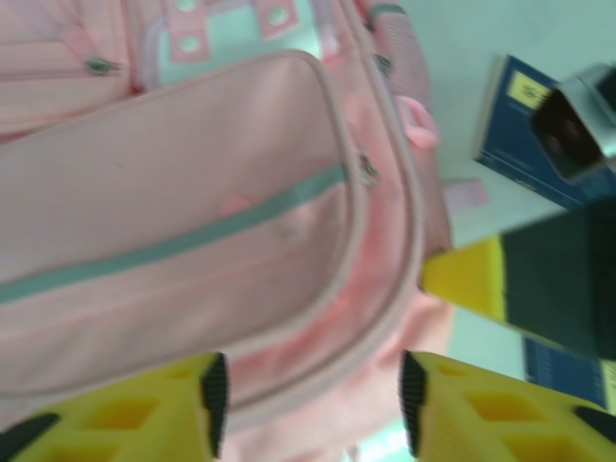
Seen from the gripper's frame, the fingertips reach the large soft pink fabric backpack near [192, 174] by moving 69 millimetres to the left, 7 millimetres up and 140 millimetres forward.
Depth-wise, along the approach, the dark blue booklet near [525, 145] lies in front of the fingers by 336 millimetres.
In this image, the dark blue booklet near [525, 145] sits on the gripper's right.
